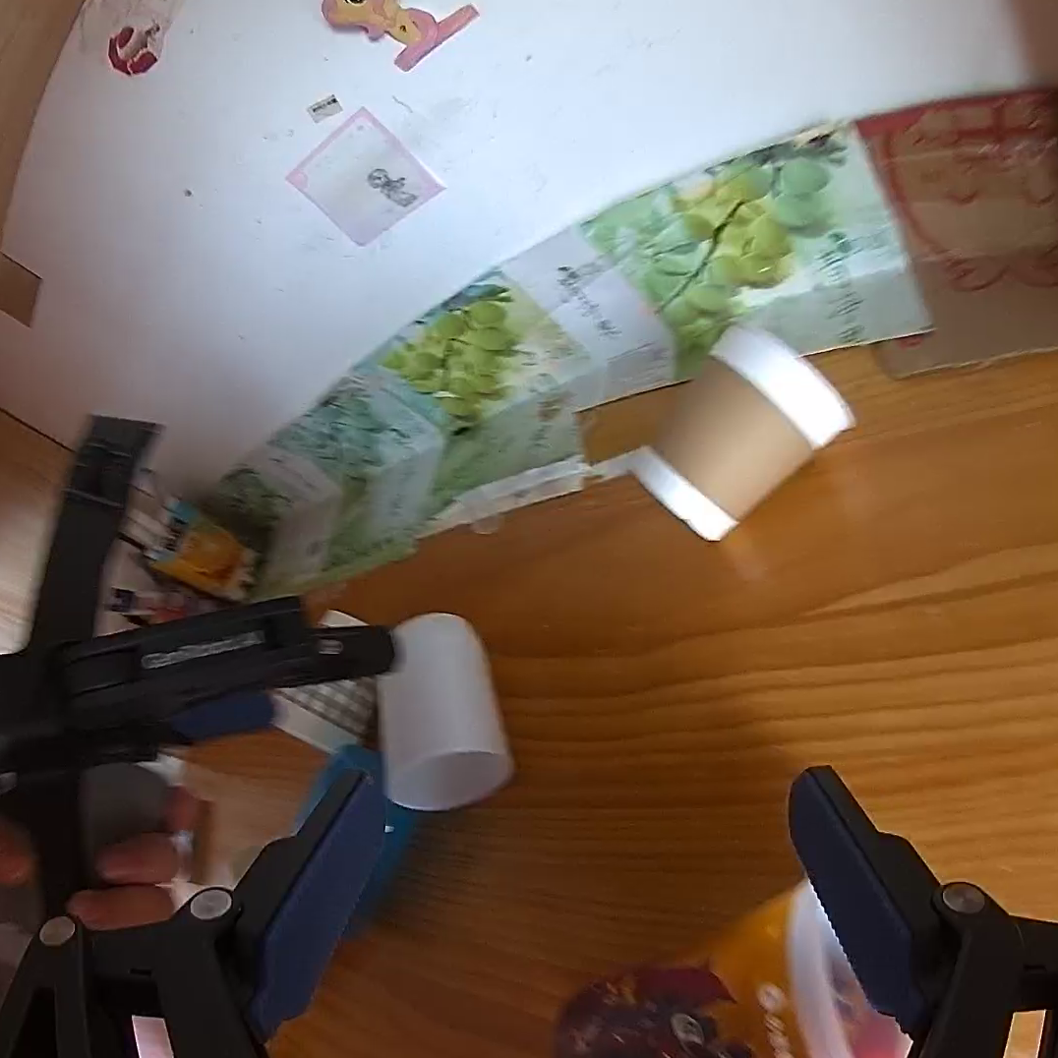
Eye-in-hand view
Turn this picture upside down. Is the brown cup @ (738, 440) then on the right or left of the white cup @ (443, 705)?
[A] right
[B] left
[B] left
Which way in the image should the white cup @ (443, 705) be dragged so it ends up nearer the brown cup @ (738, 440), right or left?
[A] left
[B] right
[B] right
